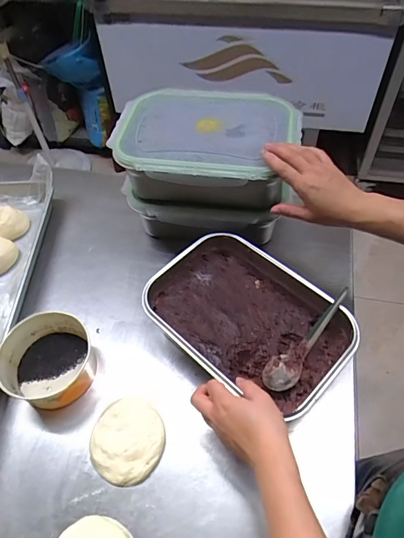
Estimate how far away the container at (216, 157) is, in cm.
67.6
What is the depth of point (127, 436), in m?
0.529
